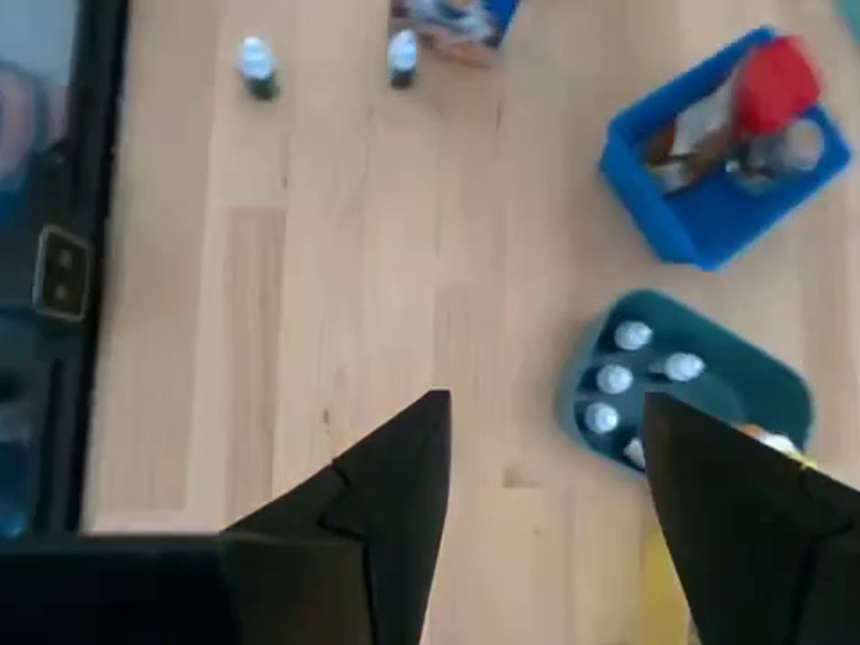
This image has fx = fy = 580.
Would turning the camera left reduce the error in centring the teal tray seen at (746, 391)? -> No
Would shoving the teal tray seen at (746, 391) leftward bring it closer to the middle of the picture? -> Yes
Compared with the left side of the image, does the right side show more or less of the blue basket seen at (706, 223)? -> More
